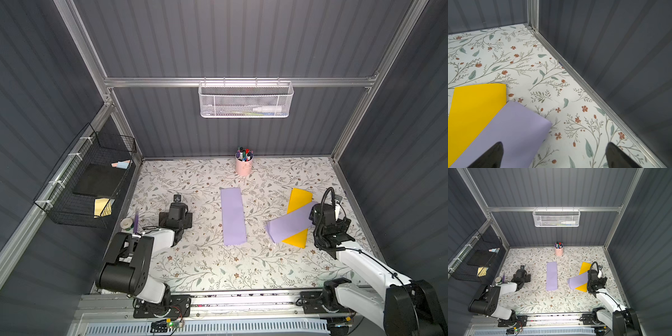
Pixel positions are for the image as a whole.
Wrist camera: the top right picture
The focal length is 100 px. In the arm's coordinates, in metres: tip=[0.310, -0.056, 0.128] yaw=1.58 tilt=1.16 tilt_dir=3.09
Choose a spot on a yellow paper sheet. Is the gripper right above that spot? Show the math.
Yellow paper sheet: at (473, 110)
Where the gripper would land: (546, 164)
Offset right in the picture ≈ -0.154 m
Offset up in the picture ≈ 0.078 m
Picture right, in the arm's axes = (cos(yaw), sin(yaw)) = (cos(1.58), sin(1.58)) = (-0.009, 1.000)
Picture up, in the arm's axes = (-sin(yaw), cos(yaw)) = (-1.000, -0.009)
Move = offset right · picture right + offset up · picture up = -0.154 · (-0.009, 1.000) + 0.078 · (-1.000, -0.009) = (-0.077, -0.155) m
Goal = tip + move = (0.310, -0.056) + (-0.077, -0.155) = (0.233, -0.211) m
Distance to move = √((-0.077)² + (-0.155)²) = 0.173 m
Lined up (within 0.02 m)? 0.173 ≥ 0.02, so no
